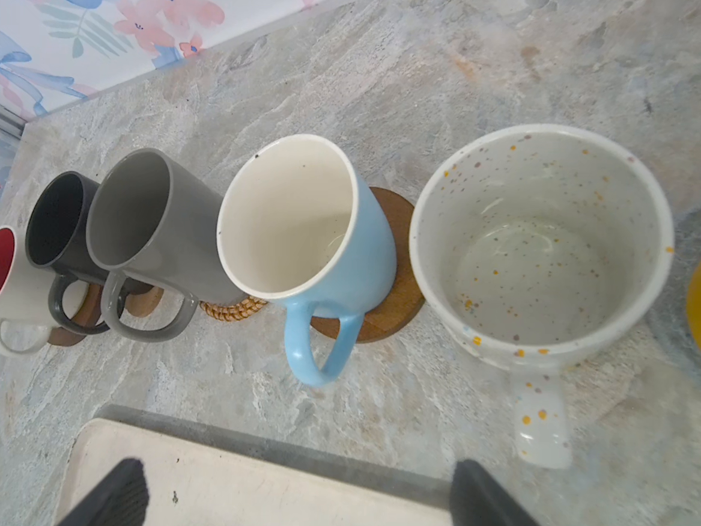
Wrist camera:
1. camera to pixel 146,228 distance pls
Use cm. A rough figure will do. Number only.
30
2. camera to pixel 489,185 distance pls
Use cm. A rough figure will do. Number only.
21
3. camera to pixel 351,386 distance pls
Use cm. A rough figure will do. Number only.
28
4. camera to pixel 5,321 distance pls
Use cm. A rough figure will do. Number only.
35
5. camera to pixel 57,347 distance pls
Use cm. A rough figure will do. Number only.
41
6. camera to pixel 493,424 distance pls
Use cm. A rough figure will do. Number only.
25
